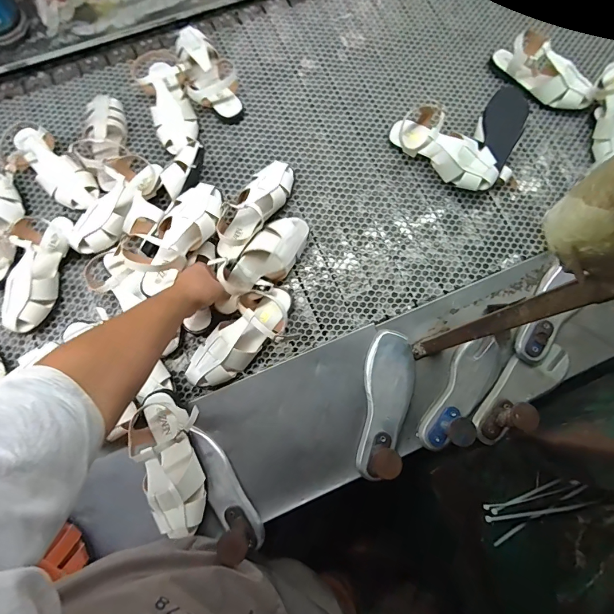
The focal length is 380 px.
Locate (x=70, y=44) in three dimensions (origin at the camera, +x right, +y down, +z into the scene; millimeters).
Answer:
(-568, -629, 907)

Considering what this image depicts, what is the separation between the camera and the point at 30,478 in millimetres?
261

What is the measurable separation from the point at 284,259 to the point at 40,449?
1.688 ft

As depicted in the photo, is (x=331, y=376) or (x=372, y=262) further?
(x=372, y=262)

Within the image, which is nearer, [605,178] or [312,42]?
[605,178]

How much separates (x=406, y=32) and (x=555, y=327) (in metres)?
0.81

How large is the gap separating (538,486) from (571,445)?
0.18 meters

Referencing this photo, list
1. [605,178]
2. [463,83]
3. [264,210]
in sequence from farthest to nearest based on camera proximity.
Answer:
1. [463,83]
2. [264,210]
3. [605,178]

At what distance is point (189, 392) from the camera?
0.73 m

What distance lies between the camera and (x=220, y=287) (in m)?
0.66

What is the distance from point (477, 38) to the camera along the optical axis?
0.98m

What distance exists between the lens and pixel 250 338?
0.73 metres

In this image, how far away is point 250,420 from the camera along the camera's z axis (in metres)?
0.70

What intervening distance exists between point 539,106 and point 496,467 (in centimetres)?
84.2

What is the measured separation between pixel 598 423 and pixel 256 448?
21.60 inches

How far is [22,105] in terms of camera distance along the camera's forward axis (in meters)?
0.89

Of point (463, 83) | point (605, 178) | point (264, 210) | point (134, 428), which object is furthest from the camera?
point (463, 83)

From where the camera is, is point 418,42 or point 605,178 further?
point 418,42

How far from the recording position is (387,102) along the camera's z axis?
0.91 meters

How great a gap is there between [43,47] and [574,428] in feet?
4.54

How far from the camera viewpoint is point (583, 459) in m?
0.53

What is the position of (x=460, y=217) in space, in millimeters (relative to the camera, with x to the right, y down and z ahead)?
(338, -198, 834)

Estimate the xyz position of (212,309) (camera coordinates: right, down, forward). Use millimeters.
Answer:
(-181, 5, 725)
